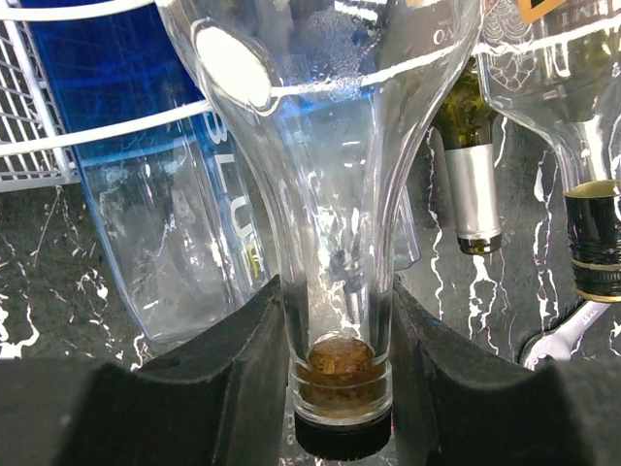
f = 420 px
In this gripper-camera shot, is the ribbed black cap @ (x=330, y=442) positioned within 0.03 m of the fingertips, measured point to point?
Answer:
no
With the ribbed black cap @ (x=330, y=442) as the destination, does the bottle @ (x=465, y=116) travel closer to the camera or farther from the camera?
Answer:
closer
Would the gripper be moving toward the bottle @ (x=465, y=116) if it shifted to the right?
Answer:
yes
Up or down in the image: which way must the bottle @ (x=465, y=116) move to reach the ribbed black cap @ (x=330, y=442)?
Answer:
down
